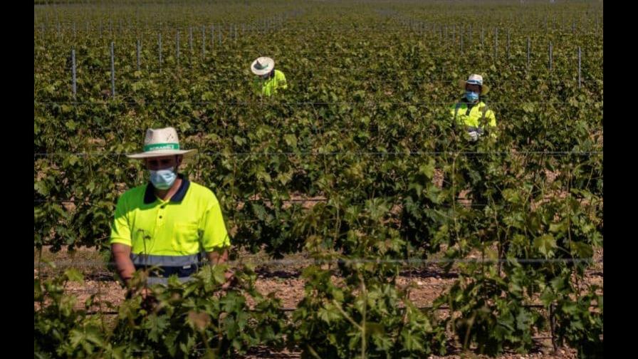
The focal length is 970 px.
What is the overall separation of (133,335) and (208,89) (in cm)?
917

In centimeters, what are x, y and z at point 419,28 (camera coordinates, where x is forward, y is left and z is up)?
(3831, -396, 596)

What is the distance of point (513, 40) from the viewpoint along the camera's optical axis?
28.7 metres

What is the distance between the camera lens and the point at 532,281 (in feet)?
16.9

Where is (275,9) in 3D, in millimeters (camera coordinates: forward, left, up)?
(66500, 2959, 11665)

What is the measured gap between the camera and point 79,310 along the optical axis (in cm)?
449

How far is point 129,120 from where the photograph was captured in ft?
34.9

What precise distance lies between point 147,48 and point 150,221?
1951cm

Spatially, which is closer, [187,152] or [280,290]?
[187,152]

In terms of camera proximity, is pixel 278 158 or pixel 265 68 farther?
pixel 265 68

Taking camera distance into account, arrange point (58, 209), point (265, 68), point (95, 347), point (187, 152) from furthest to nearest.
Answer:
1. point (265, 68)
2. point (58, 209)
3. point (187, 152)
4. point (95, 347)

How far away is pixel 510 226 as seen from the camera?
19.4 ft

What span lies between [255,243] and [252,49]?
1605 centimetres

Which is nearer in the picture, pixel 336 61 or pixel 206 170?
pixel 206 170

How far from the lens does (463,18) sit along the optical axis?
160 ft

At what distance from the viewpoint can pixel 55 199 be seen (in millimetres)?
7797

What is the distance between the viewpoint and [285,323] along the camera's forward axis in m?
5.03

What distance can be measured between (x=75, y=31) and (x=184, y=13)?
23.3 metres

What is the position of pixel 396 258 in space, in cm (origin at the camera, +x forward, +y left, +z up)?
(595, -47, -49)

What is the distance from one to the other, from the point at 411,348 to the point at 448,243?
7.88 feet

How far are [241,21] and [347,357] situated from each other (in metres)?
43.2

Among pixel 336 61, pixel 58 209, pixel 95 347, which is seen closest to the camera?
pixel 95 347

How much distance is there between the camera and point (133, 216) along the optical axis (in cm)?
498
